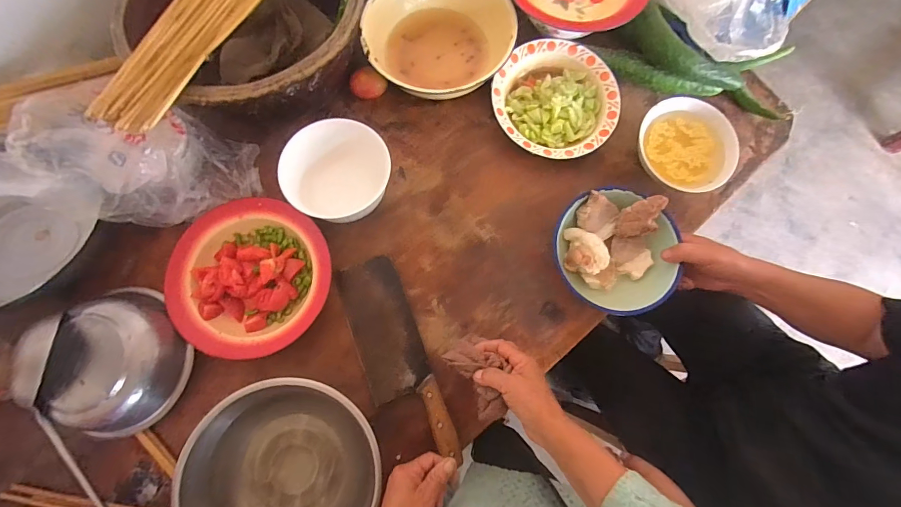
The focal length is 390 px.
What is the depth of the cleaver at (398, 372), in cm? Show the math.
Edges: (382, 255), (458, 464)
True size ~ 32.0 cm
Size in pixels = sqrt((458 - 382)**2 + (464 - 255)**2) = 222 px
Distance from the camera = focal length * true size / size in pixels = 390 * 32.0 / 222 = 56.2 cm
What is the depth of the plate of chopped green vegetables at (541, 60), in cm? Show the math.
Edges: (490, 99), (621, 99)
True size ~ 21.5 cm
Size in pixels = 621 - 490 = 131 px
Distance from the camera = focal length * true size / size in pixels = 390 * 21.5 / 131 = 64.0 cm
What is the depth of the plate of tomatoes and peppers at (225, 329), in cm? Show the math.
Edges: (164, 276), (331, 276)
True size ~ 23.5 cm
Size in pixels = 331 - 164 = 167 px
Distance from the camera = focal length * true size / size in pixels = 390 * 23.5 / 167 = 54.9 cm
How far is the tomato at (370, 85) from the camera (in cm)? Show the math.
Edges: (349, 83), (387, 83)
True size ~ 6.2 cm
Size in pixels = 387 - 349 = 38 px
Distance from the camera = focal length * true size / size in pixels = 390 * 6.2 / 38 = 63.6 cm
